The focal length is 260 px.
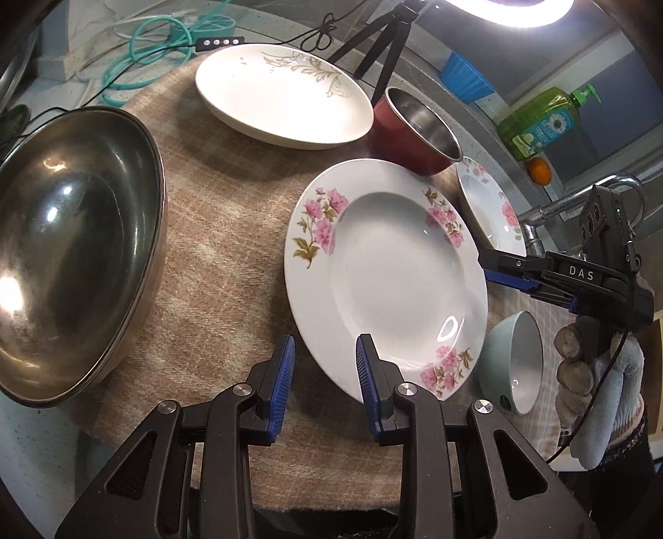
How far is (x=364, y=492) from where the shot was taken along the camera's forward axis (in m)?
0.147

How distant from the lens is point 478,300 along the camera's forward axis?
21.7 centimetres

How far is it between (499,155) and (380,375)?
0.544 meters

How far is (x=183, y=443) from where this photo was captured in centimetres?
6.1

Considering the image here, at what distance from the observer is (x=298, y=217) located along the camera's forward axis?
15.5 cm

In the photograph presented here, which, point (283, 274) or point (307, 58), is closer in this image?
point (283, 274)

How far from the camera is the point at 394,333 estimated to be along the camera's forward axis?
7.27 inches

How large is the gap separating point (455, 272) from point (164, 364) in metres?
0.250

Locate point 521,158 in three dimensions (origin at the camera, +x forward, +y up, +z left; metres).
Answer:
(0.391, 0.256, -0.424)

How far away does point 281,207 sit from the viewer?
0.179 m

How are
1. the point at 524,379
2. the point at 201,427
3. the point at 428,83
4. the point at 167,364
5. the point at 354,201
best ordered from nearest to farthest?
the point at 201,427
the point at 167,364
the point at 354,201
the point at 524,379
the point at 428,83

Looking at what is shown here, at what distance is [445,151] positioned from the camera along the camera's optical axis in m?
0.251

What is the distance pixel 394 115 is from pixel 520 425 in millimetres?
455

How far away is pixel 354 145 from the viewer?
23.6cm

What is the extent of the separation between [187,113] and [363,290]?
21.6 centimetres

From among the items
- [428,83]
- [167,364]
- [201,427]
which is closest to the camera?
[201,427]

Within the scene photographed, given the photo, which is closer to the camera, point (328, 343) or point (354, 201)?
point (328, 343)

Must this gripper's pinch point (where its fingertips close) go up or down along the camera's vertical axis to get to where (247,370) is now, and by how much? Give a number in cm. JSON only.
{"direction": "down", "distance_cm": 2.3}

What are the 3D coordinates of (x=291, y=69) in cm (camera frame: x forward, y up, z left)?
(22.8, 24.7, 4.2)

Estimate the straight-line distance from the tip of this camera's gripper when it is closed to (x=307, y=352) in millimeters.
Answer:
38

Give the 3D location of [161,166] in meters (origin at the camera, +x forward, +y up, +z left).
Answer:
(0.081, 0.044, 0.067)

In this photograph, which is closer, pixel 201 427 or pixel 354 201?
pixel 201 427

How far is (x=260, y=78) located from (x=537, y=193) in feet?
2.018

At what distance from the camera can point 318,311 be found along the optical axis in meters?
0.147

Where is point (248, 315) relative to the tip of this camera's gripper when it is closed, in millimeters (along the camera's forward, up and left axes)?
(22, 10, 48)

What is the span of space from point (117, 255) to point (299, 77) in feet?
0.903

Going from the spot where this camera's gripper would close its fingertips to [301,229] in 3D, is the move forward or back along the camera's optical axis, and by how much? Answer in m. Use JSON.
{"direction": "forward", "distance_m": 0.024}
